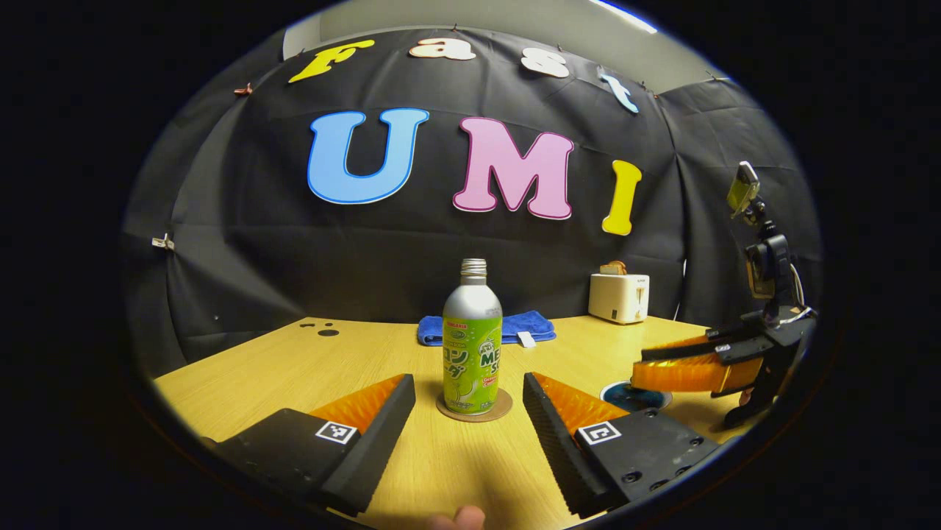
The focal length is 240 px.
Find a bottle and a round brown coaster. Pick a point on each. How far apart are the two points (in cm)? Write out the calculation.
Bottle: at (472, 315), depth ≈ 20.8 cm
Round brown coaster: at (501, 407), depth ≈ 23.1 cm
Difference in the image plane ≈ 13.9 cm
Depth difference = 23.1 - 20.8 = 2.3 cm
Total distance = √(difference in the image plane² + depth difference²) = √(13.9² + 2.3²) = 14.1 cm
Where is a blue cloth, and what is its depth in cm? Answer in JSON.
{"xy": [531, 322], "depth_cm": 57.1}
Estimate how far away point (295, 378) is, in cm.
22.4
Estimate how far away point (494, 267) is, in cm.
64.9
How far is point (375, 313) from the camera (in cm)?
57.9
